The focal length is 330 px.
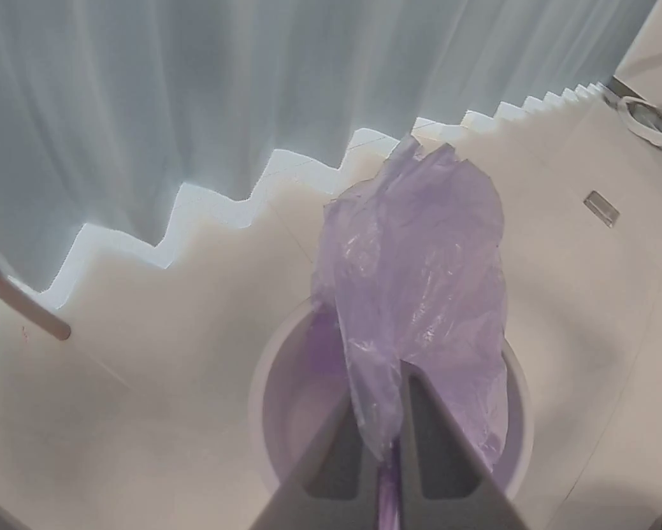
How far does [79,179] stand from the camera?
353 mm

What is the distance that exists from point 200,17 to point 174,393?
45.4 centimetres

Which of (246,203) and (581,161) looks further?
(581,161)

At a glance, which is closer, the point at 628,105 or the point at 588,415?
the point at 588,415

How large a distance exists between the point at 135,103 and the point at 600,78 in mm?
1964

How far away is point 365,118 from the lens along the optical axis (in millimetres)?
681

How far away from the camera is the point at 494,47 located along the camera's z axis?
0.59 metres

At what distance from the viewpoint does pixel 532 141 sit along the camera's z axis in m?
0.88

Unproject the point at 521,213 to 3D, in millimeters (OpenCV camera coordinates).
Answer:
(450, -110, 697)

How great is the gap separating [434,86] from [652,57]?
1.65 meters

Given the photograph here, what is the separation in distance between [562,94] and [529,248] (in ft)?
3.56

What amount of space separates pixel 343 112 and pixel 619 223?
856 mm

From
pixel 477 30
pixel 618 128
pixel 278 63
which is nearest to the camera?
pixel 278 63

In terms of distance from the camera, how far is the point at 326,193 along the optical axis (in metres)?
0.66

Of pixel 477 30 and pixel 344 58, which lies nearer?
pixel 344 58

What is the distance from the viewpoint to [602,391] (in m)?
0.48

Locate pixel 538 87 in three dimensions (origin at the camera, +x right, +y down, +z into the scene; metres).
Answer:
(0.738, -0.615, 0.917)

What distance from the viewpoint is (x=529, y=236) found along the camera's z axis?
65.9cm

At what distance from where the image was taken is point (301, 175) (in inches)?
26.17

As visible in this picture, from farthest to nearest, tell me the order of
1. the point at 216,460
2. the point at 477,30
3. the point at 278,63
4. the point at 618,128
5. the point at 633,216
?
1. the point at 618,128
2. the point at 633,216
3. the point at 477,30
4. the point at 278,63
5. the point at 216,460

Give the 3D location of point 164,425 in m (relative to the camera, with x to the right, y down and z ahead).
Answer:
(-0.212, 0.208, 0.394)

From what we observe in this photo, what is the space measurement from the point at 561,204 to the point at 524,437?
28.95 inches

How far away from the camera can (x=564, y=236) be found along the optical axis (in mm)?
674
